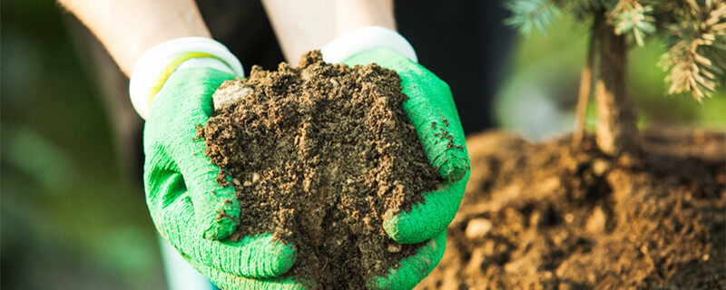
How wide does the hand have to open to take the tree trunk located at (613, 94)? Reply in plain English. The tree trunk located at (613, 94): about 3.3 centimeters.
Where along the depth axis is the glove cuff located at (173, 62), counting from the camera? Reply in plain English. Estimated at 49.2 centimeters.
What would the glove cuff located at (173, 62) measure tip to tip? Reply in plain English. Roughly 9.0 centimeters at its longest.
